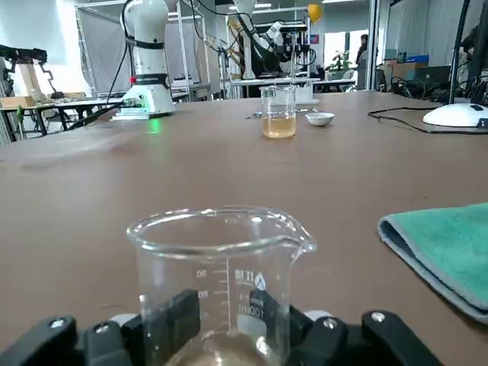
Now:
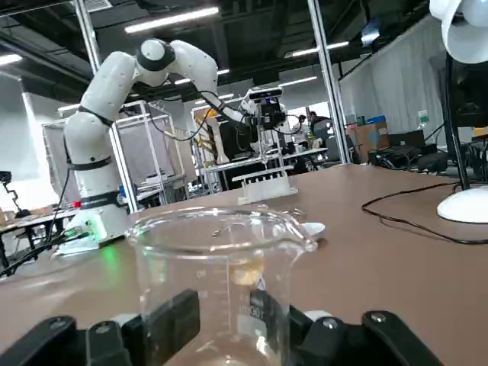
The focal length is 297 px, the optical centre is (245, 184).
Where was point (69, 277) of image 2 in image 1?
[134, 129]
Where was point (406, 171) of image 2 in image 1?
[419, 100]
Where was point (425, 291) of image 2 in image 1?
[386, 145]
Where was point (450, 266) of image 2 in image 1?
[409, 139]
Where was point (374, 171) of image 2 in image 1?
[391, 97]
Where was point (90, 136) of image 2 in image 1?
[150, 17]
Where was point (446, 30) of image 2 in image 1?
out of view
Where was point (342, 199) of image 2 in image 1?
[355, 109]
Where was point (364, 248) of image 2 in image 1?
[358, 130]
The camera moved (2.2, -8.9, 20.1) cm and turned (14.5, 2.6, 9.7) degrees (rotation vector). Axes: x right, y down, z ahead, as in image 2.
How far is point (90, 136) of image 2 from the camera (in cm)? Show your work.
Match in image 1: (150, 17)
Lens distortion: small
Corrected for the turn = (150, 17) rotated by (-14.5, -2.6, -9.7) degrees = (126, 120)
Parallax in x = 126 - 90 = 36 px
Pixels from centre = 126 - 245 = -119 px
Depth = (focal length · move right - pixels from centre · move ahead) / parallax = (297 · 2.2 - (-119) · 20.1) / 36 = (653.4 - (-2391.9)) / 36 = 3045.3 / 36 = 84.6 cm
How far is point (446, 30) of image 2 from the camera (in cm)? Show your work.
Match in image 1: out of view, so can't triangulate
Depth ≈ 38.3 cm
